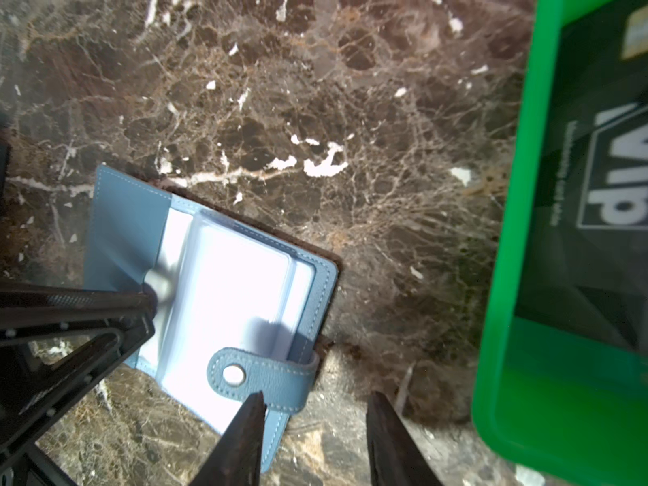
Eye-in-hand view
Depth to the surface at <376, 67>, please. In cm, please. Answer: About 12.1 cm.
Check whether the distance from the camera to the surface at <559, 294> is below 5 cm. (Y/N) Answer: N.
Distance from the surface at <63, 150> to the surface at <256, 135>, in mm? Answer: About 160 mm.
